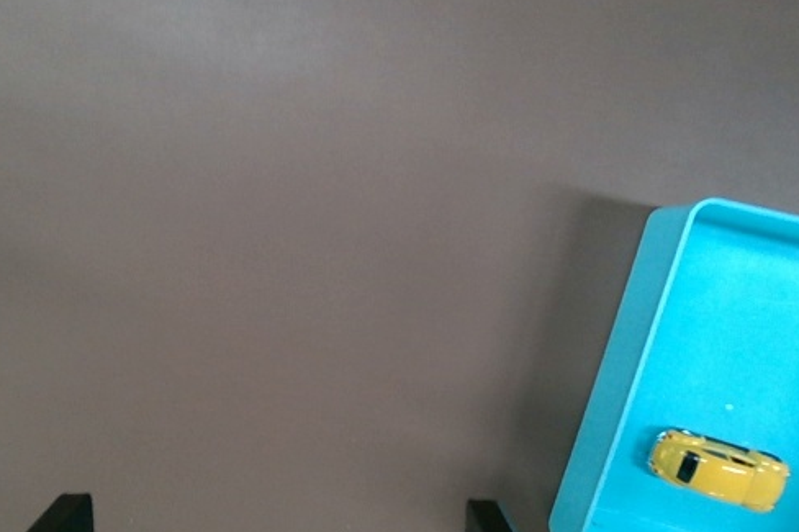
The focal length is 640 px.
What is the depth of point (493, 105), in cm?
52.8
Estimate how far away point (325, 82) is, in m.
0.55
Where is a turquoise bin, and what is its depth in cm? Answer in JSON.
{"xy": [727, 338], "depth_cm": 52.8}
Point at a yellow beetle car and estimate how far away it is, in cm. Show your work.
Location: (735, 475)
Edges: (710, 497), (727, 442)
Span in the image = √((727 − 710)² + (497 − 442)²) = 58 px
Physical span ≈ 4.8 cm
Distance from the camera = focal length × physical span ÷ span in the image = 640 × 4.8 ÷ 58 = 53.0 cm
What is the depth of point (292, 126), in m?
0.56
